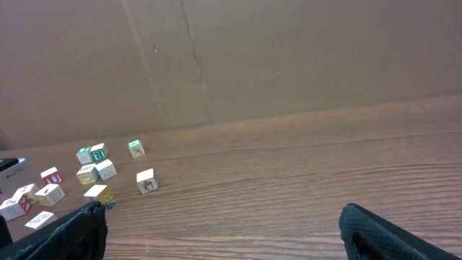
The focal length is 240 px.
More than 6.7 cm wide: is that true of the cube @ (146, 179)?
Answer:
No
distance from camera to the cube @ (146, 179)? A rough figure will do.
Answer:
42 cm
